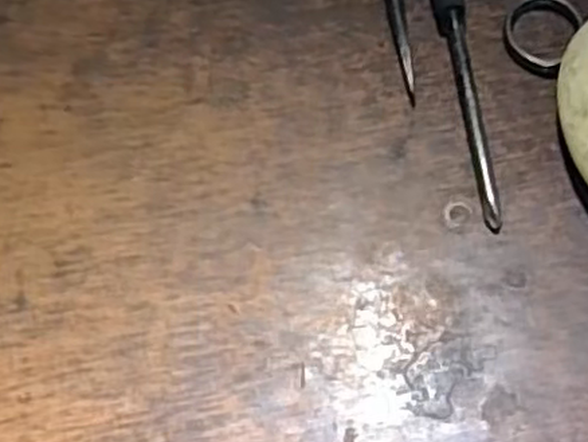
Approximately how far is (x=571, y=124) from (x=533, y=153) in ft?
0.050

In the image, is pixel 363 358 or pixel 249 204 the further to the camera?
pixel 249 204

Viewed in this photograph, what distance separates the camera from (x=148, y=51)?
0.883 feet

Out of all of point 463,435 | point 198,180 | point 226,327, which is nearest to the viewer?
point 463,435

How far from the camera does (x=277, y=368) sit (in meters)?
0.216

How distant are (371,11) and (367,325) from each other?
104 millimetres

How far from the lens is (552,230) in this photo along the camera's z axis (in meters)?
0.222

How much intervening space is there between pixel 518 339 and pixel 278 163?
0.085m

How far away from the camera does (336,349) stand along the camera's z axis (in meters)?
0.216

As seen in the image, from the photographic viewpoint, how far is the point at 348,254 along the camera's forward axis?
22.8 cm

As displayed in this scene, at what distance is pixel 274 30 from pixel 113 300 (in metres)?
0.097

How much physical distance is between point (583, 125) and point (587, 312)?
0.164 feet

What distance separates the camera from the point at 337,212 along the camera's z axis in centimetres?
23.4

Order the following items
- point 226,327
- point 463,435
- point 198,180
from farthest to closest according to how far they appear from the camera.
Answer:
point 198,180, point 226,327, point 463,435

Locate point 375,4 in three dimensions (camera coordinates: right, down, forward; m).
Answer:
(0.026, -0.067, 0.266)

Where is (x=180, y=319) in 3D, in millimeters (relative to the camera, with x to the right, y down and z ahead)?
(-29, 26, 226)

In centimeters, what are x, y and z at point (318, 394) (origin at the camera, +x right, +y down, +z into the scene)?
(0.6, 4.4, 21.1)

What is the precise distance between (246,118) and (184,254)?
0.150ft

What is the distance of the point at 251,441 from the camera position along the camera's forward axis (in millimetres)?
208

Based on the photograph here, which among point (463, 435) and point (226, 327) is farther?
point (226, 327)

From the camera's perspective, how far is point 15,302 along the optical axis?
23.5 centimetres

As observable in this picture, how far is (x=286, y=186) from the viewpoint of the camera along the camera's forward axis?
241mm

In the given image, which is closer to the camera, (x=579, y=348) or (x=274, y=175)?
(x=579, y=348)
